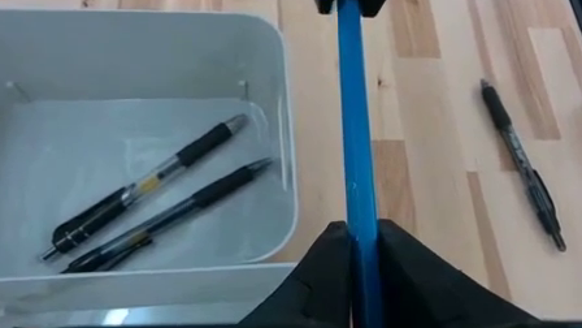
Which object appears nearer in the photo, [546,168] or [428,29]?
[546,168]

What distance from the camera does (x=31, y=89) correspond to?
28.5 centimetres

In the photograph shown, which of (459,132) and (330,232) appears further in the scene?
(459,132)

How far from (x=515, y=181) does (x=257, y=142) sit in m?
0.19

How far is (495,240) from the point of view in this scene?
0.928 feet

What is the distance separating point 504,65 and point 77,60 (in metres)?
0.32

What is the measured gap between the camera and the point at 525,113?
32.5cm

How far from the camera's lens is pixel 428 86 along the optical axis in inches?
12.93

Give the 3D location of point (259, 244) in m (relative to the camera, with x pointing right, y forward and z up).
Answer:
(-0.019, 0.267, -0.050)

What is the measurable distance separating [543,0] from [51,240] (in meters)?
0.44

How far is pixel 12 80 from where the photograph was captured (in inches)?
10.79

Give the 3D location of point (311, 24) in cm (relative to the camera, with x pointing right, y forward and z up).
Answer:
(1.7, 34.3, 11.4)

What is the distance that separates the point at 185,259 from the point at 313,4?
227 mm

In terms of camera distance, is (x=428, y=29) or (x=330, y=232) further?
(x=428, y=29)

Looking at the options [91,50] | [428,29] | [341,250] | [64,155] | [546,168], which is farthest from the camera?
[428,29]

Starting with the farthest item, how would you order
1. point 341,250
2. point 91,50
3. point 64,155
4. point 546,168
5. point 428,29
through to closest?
point 428,29 → point 546,168 → point 64,155 → point 91,50 → point 341,250

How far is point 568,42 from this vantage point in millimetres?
358

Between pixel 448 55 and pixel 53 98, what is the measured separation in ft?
0.98

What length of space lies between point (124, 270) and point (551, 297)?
0.28 m

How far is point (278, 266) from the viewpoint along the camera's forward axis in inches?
7.25

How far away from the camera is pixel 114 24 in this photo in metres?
0.24

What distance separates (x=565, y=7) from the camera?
1.227 feet

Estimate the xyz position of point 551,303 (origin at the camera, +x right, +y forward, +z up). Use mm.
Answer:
(175, 268, -94)
